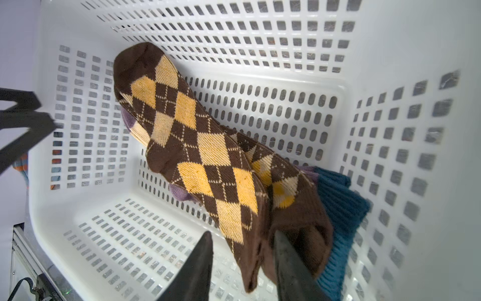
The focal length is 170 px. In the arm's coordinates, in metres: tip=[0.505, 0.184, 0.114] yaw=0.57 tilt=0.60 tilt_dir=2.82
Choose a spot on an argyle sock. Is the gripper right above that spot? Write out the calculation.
Argyle sock: at (196, 156)
Spot straight below the gripper: (257, 222)
Offset right in the image: about -0.068 m
Offset up in the image: about 0.041 m
Image right, in the arm's axes = (cos(yaw), sin(yaw)) = (cos(0.57), sin(0.57)) = (0.842, 0.540)
Image up, in the arm's axes = (-sin(yaw), cos(yaw)) = (-0.540, 0.842)
Move = offset right * image right + offset up * image up = -0.068 * (0.842, 0.540) + 0.041 * (-0.540, 0.842) = (-0.079, -0.002) m
Goal = tip + move = (0.505, 0.184) + (-0.079, -0.002) = (0.426, 0.182) m
Distance to move = sqrt((-0.079)^2 + (-0.002)^2) = 0.079 m
Lined up (within 0.02 m)? 0.079 >= 0.02, so no
